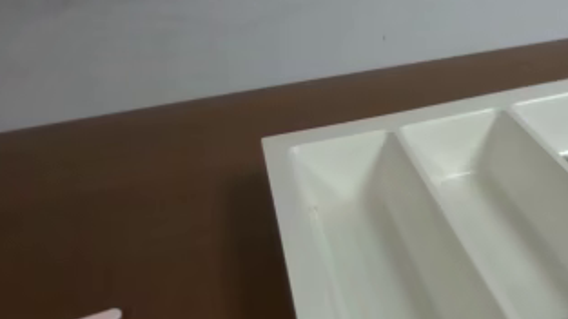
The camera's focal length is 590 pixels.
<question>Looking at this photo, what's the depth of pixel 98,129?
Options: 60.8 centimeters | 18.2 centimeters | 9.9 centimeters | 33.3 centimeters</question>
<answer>60.8 centimeters</answer>
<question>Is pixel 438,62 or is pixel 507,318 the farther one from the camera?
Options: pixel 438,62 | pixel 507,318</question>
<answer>pixel 438,62</answer>
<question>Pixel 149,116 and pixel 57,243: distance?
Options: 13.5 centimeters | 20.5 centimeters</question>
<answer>20.5 centimeters</answer>
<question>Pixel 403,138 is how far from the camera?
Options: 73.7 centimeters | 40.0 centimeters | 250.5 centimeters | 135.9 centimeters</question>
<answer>40.0 centimeters</answer>
